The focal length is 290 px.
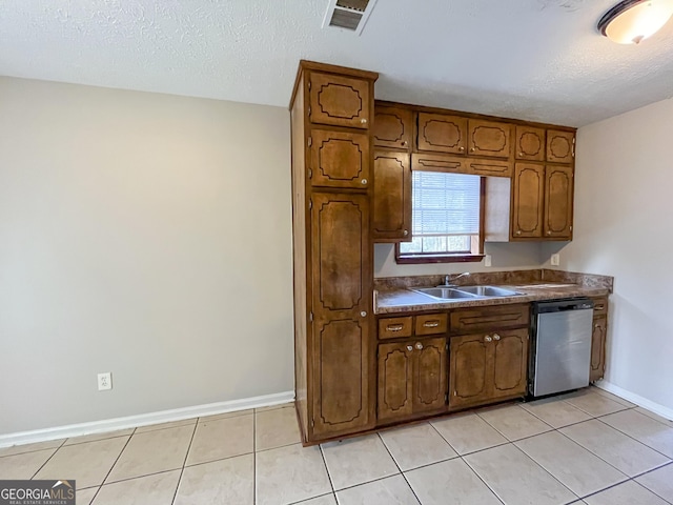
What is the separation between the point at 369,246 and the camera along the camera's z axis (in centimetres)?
193

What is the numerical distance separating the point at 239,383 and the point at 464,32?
2.79 metres

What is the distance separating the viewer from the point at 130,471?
69.1 inches

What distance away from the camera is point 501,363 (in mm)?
2340

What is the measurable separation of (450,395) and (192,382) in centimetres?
199

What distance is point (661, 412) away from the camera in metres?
2.30

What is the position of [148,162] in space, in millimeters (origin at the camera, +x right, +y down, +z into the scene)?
(-1367, -655, 2141)

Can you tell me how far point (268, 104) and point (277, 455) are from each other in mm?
2524

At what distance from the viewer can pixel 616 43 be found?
1.60 meters

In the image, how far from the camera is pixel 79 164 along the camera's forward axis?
2.03 meters

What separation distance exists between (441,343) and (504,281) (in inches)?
53.3

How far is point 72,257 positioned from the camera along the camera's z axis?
204 cm

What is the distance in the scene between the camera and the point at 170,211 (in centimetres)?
220

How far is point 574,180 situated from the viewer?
291cm

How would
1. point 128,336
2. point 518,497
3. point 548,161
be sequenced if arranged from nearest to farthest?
point 518,497 → point 128,336 → point 548,161

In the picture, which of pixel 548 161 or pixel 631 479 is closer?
pixel 631 479

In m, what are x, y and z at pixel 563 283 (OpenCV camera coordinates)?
(2.29, 0.31, 2.98)

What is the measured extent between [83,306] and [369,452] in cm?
221

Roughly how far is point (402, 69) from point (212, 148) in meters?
1.47

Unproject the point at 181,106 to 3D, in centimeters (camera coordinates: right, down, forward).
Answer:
(-115, -108, 218)

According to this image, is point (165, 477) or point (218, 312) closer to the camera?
point (165, 477)

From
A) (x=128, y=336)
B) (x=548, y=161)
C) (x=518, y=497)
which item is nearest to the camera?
(x=518, y=497)

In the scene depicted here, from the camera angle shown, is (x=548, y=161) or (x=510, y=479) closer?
(x=510, y=479)
